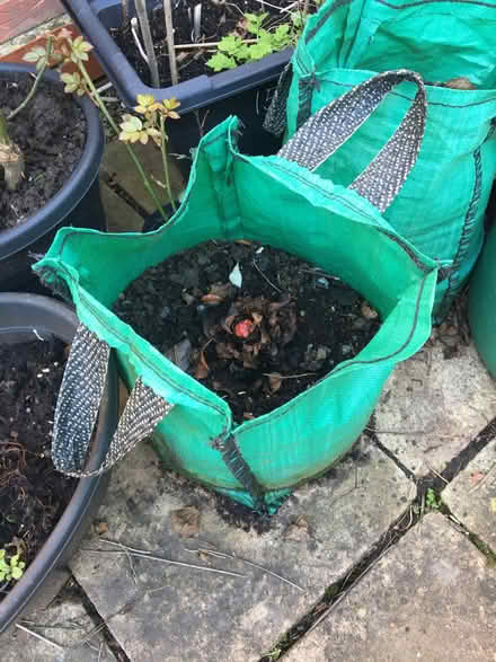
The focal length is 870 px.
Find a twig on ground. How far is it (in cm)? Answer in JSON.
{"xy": [159, 558], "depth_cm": 107.1}
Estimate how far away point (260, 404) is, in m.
0.993
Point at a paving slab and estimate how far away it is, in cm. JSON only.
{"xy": [223, 599], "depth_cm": 105.3}
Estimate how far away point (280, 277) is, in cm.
105.7
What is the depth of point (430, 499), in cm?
110.2
